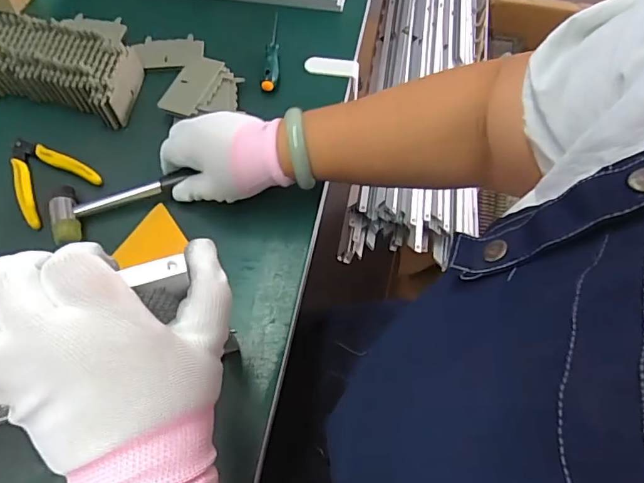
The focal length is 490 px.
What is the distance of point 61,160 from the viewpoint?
1.646 ft

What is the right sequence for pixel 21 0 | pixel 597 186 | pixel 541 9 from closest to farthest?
pixel 597 186 → pixel 21 0 → pixel 541 9

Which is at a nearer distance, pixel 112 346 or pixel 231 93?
pixel 112 346

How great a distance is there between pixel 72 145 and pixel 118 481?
1.335 feet

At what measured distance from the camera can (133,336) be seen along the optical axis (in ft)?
0.683

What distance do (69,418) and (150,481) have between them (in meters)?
0.043

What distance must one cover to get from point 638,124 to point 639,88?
0.017 metres

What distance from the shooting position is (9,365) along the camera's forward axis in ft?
0.648

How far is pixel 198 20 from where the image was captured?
0.681 meters

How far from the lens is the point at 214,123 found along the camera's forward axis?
45.4cm

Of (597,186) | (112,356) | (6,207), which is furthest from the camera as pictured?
(6,207)

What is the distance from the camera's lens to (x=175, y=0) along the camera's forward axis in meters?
0.656

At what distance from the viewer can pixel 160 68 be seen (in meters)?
0.567

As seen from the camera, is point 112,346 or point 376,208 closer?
point 112,346

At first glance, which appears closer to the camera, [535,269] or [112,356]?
[112,356]

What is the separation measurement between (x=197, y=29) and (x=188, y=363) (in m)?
0.604

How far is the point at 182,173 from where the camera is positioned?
0.474 meters

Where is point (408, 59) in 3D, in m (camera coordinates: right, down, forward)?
(0.135, -0.282, 0.761)

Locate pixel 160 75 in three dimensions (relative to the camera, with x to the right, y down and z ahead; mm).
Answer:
(-186, -192, 563)

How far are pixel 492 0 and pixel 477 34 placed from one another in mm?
116

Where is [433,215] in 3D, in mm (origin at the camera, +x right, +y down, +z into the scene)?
(141, -33, 623)

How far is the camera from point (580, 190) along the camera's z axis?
235 mm

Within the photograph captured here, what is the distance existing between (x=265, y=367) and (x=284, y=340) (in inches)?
1.07
